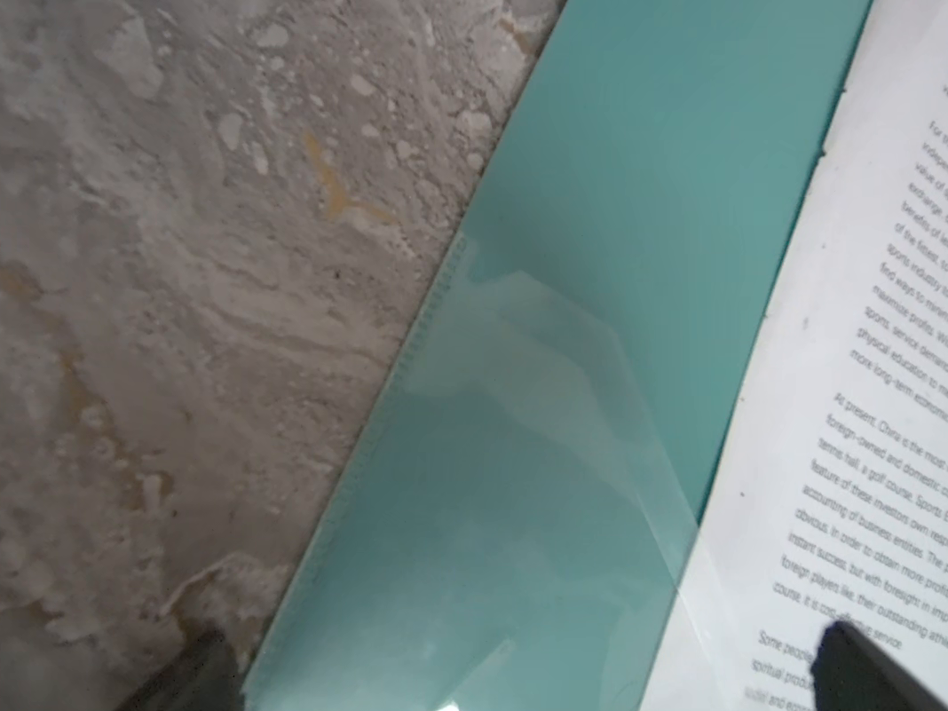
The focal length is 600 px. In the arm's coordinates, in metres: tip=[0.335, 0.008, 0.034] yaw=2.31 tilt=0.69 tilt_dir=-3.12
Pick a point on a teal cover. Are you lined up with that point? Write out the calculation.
Teal cover: pixel (448, 675)
Spot straight below the gripper: (456, 599)
Offset right in the image ~ -0.001 m
Offset up in the image ~ -0.014 m
Image right, in the arm's axes = (cos(yaw), sin(yaw)) = (cos(2.31), sin(2.31)) = (-0.674, 0.739)
Image up, in the arm's axes = (-sin(yaw), cos(yaw)) = (-0.739, -0.674)
Move = offset right * image right + offset up * image up = -0.001 * (-0.674, 0.739) + (-0.014) * (-0.739, -0.674) = (0.011, 0.009) m
Target = tip + move = (0.335, 0.008) + (0.011, 0.009) = (0.346, 0.017) m
Distance to move = sqrt(0.011**2 + 0.009**2) = 0.014 m
Lined up (within 0.02 m)? 0.014 < 0.02, so yes
